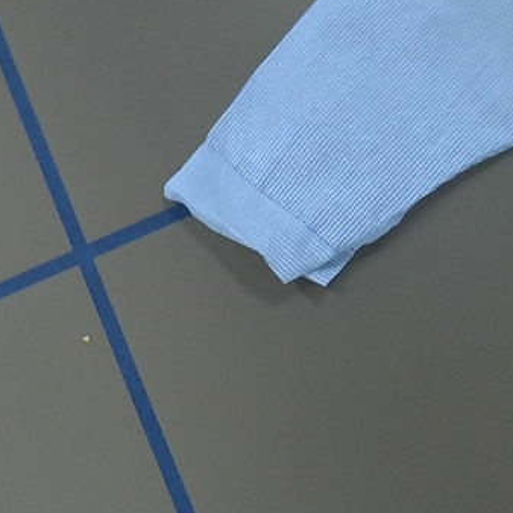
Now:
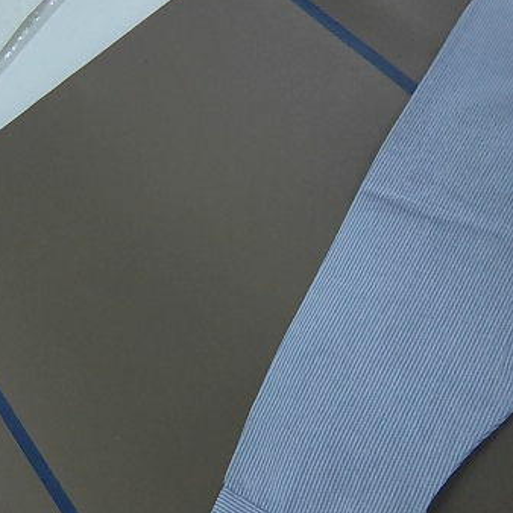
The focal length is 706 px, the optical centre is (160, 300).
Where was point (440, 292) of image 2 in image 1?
out of view
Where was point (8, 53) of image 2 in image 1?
out of view
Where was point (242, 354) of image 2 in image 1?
[263, 9]
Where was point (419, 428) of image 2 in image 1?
[427, 131]
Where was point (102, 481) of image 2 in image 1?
[76, 108]
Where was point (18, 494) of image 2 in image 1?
out of view
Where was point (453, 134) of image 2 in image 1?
out of view
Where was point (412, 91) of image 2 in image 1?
out of view
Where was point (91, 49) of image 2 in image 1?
out of view
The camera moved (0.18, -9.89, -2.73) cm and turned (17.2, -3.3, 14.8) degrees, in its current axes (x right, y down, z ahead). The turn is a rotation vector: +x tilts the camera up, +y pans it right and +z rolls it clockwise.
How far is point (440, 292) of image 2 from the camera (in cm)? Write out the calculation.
Same point in image 1: out of view, so can't triangulate
Estimated depth ≈ 49.2 cm
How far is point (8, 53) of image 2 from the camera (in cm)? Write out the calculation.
Same point in image 1: out of view, so can't triangulate
Estimated depth ≈ 79.9 cm
